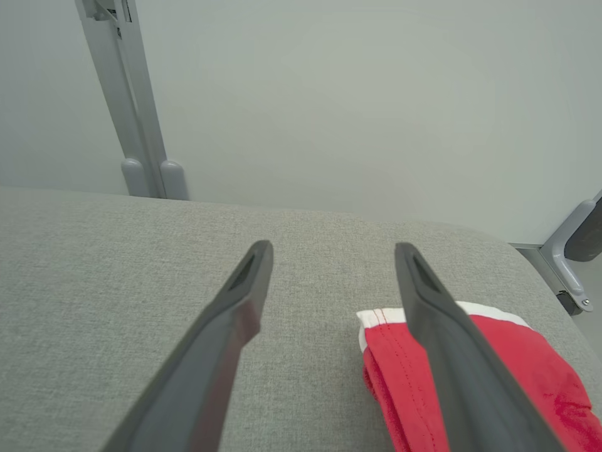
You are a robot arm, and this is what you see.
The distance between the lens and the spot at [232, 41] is 18in.
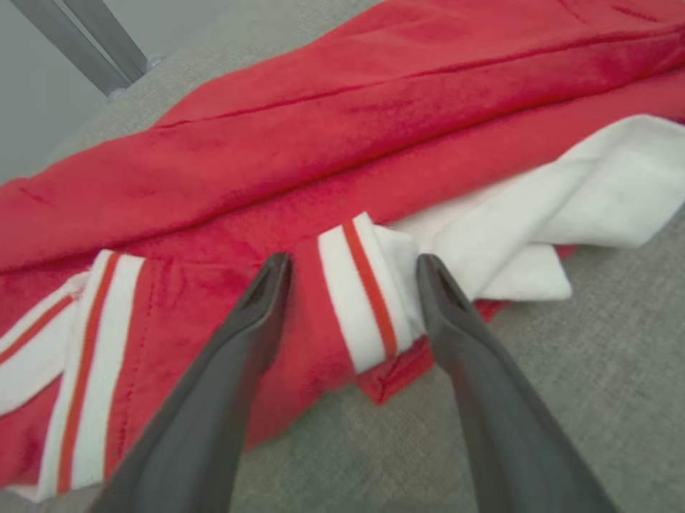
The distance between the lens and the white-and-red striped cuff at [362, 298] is 4in.
